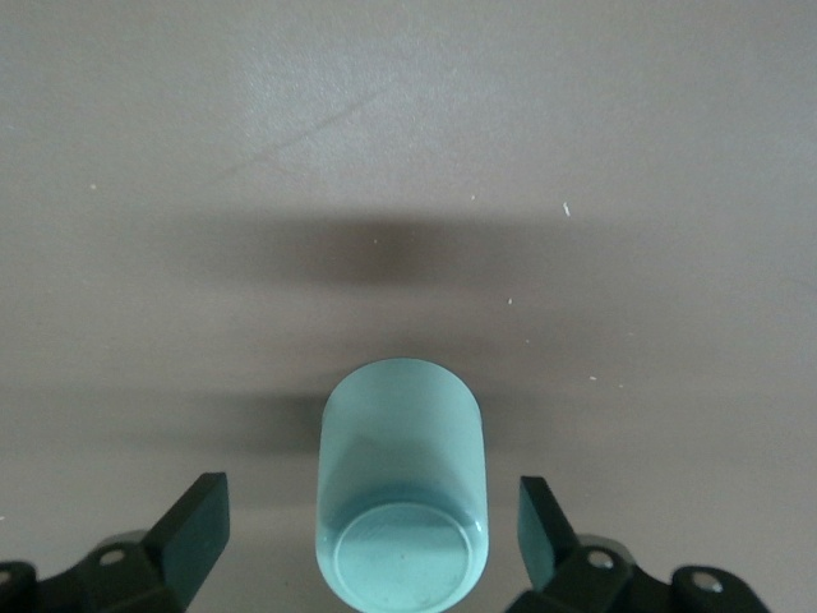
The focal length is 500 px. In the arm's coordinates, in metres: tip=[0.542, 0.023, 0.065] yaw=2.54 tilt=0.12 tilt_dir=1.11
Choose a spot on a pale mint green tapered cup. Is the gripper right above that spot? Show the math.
Pale mint green tapered cup: at (401, 542)
Spot straight below the gripper: (379, 488)
Gap right in the picture ≈ 0.008 m
Gap up in the picture ≈ -0.009 m
Picture right, in the arm's axes = (cos(yaw), sin(yaw)) = (cos(2.54), sin(2.54)) = (-0.824, 0.566)
Picture up, in the arm's axes = (-sin(yaw), cos(yaw)) = (-0.566, -0.824)
Move = gap right × picture right + gap up × picture up = 0.008 × (-0.824, 0.566) + (-0.009) × (-0.566, -0.824) = (-0.001, 0.012) m
Goal = tip + move = (0.542, 0.023) + (-0.001, 0.012) = (0.541, 0.035) m
Length of the move = √((-0.001)² + 0.012²) = 0.012 m
Lined up (within 0.02 m)? 0.012 < 0.02, so yes
